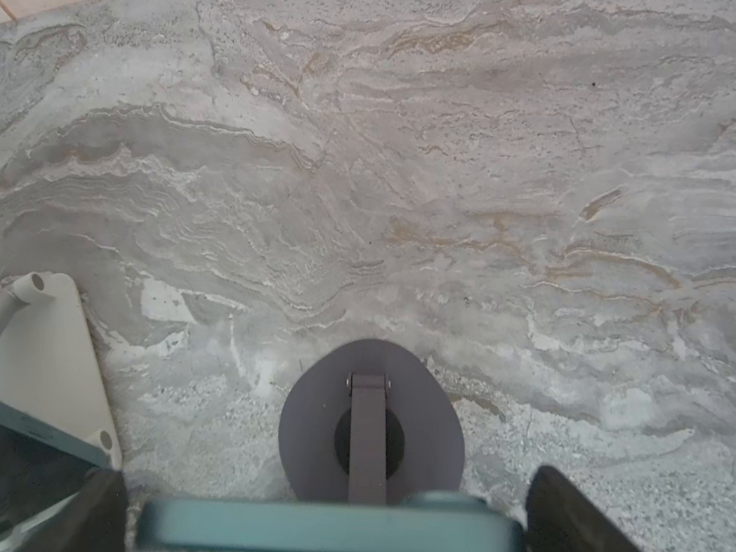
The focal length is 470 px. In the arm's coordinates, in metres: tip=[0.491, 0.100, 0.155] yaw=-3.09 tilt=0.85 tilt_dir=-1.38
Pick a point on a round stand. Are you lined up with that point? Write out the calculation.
Round stand: pixel (425, 446)
Where the gripper would land, going straight down: (319, 494)
Error right in the image ≈ 0.028 m
Error up in the image ≈ 0.002 m
Image right, in the arm's axes = (cos(yaw), sin(yaw)) = (cos(-3.09), sin(-3.09)) = (-0.999, -0.052)
Image up, in the arm's axes = (-sin(yaw), cos(yaw)) = (0.052, -0.999)
Move = error right × image right + error up × image up = 0.028 × (-0.999, -0.052) + 0.002 × (0.052, -0.999) = (-0.028, -0.003) m
Target = tip + move = (0.491, 0.100) + (-0.028, -0.003) = (0.463, 0.097) m
Distance to move = √((-0.028)² + (-0.003)²) = 0.028 m
Lined up (within 0.02 m)? 0.028 ≥ 0.02, so no
